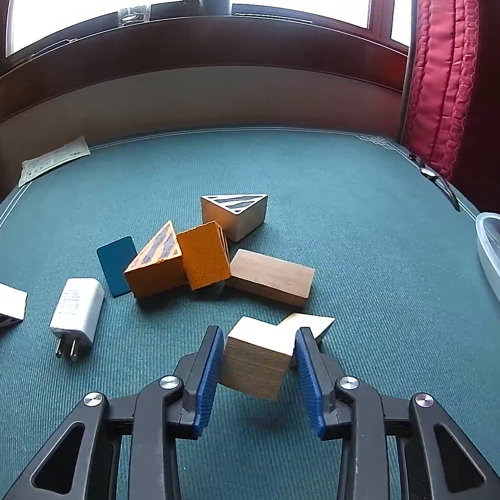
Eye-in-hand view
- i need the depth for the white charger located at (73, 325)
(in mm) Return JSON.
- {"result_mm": 128}
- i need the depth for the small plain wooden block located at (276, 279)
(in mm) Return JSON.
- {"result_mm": 177}
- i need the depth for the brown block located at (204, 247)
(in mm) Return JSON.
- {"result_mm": 175}
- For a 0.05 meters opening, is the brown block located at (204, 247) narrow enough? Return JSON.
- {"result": true}
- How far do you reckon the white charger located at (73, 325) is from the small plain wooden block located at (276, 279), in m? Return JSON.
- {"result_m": 0.140}
